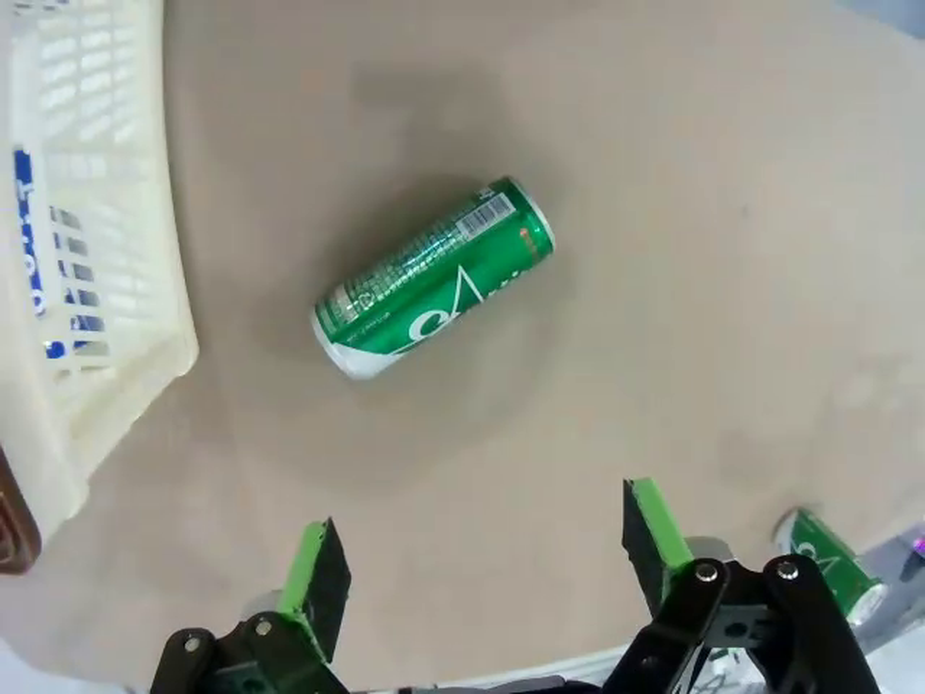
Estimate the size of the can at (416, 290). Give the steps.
Real size ≈ 13.1 cm
Edges: (325, 352), (538, 208)
Apparent size = √((538 − 325)² + (352 − 208)²) = 257 px
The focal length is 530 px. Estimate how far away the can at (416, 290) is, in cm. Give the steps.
Depth = focal length × real size / apparent size = 530 × 13.1 / 257 = 27.0 cm
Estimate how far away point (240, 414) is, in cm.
32.1
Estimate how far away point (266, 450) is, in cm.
33.2
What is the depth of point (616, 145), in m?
0.299
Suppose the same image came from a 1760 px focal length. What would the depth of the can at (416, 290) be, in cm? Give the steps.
Depth = focal length × real size / apparent size = 1760 × 13.1 / 257 = 89.7 cm
